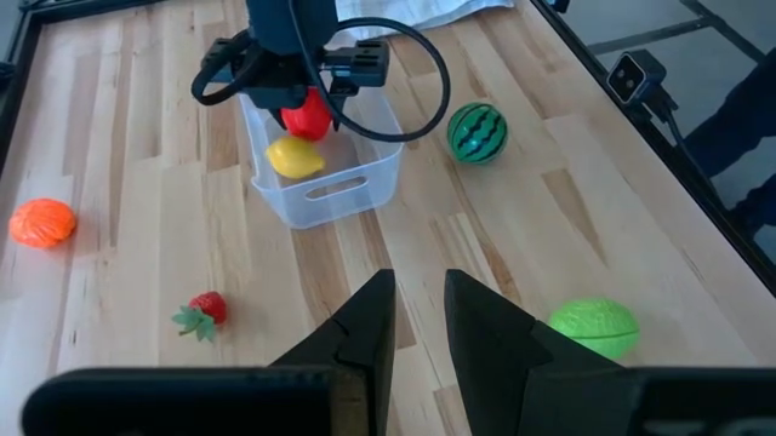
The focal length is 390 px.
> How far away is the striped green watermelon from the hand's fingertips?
Straight-line range from the fingertips to the striped green watermelon: 12.4 in.
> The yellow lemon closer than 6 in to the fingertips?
Nope.
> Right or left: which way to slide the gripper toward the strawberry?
In this image, the strawberry sits on the gripper's left.
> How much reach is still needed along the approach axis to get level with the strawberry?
In the gripper's forward direction, the gap from the tips to the strawberry measures 7.4 in.
